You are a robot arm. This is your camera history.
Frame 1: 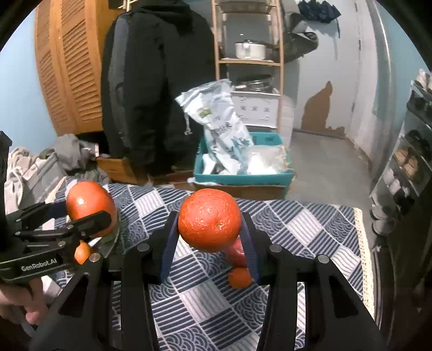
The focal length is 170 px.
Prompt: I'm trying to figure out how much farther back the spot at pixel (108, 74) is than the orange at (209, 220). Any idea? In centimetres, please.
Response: roughly 41.6 cm

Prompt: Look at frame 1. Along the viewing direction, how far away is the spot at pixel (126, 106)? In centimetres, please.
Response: roughly 53.6 cm

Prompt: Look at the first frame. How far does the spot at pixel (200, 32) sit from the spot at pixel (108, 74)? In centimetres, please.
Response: roughly 49.5 cm

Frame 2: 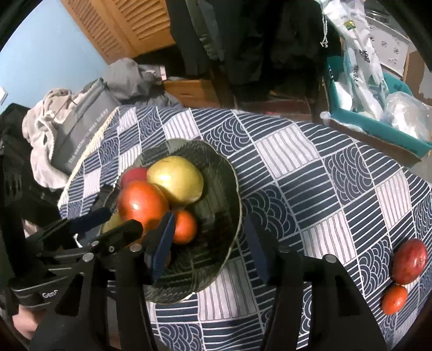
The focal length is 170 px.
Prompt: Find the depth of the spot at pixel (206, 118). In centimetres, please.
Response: roughly 30.5 cm

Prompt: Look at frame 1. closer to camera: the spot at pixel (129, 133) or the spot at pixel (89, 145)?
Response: the spot at pixel (129, 133)

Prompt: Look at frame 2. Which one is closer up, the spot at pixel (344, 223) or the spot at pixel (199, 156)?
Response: the spot at pixel (344, 223)

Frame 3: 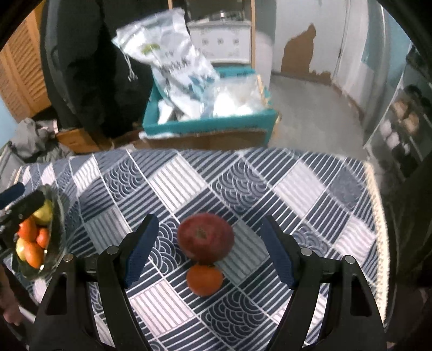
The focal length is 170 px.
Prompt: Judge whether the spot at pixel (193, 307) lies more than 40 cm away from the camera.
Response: no

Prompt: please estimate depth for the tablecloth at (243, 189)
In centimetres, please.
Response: roughly 26.2 cm

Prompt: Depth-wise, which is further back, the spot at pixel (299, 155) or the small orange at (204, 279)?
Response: the spot at pixel (299, 155)

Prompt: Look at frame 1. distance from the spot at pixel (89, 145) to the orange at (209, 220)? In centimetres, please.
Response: roughly 117.7 cm

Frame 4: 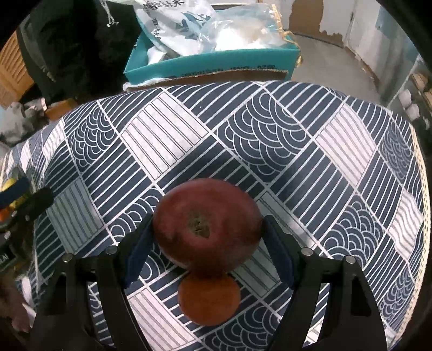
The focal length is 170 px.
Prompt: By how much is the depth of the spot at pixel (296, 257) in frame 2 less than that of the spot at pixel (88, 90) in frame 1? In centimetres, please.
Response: 55.5 cm

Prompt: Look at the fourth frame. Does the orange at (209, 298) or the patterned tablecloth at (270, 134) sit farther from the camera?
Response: the patterned tablecloth

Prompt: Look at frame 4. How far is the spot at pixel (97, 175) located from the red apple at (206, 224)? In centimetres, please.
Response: roughly 15.0 cm

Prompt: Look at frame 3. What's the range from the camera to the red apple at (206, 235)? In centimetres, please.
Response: roughly 18.2 cm

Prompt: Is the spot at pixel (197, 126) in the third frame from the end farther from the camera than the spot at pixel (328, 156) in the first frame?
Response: no

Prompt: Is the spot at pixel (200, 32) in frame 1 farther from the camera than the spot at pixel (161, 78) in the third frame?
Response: yes

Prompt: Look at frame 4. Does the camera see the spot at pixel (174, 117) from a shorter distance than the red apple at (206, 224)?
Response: no

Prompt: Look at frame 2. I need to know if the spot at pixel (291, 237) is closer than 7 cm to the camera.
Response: no

